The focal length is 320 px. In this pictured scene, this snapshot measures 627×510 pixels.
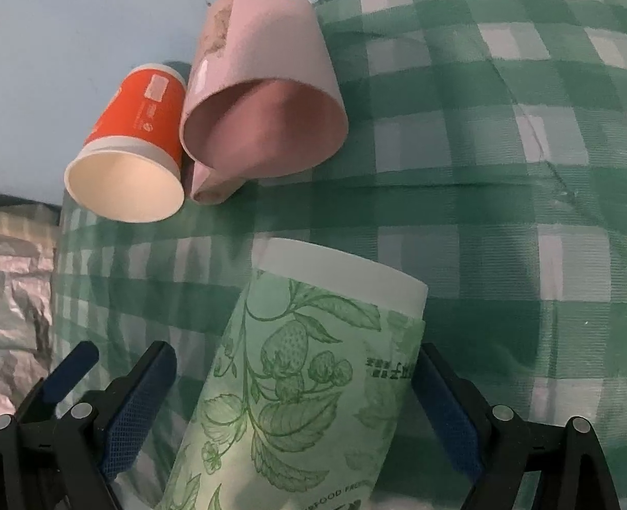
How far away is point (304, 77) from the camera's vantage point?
10.4 centimetres

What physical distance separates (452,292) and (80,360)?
22.8 cm

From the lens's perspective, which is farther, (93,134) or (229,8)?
(93,134)

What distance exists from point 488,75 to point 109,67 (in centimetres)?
30.4

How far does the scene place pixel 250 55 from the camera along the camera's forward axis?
0.101m

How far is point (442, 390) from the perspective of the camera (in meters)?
0.084

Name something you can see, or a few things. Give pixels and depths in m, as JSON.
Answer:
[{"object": "green leaf-printed paper cup", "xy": [299, 416], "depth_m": 0.073}, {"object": "pink mug", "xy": [264, 88], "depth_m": 0.156}, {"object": "red cup", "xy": [131, 145], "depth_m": 0.155}, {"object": "green checked cloth", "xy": [534, 185], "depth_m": 0.106}]

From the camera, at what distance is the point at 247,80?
3.86 inches

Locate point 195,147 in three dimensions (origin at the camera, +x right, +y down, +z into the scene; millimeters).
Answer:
(-55, -52, 137)

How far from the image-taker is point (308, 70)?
0.350 feet

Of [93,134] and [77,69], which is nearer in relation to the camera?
[93,134]

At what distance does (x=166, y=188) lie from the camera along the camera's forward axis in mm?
214

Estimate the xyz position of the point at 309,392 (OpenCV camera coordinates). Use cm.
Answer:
(-0.1, 3.5, 7.5)

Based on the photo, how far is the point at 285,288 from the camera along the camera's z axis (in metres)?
0.083

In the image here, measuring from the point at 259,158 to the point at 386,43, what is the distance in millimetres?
102

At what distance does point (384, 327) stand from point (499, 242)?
0.069 meters

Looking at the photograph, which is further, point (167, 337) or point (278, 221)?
point (167, 337)

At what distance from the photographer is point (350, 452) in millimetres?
74
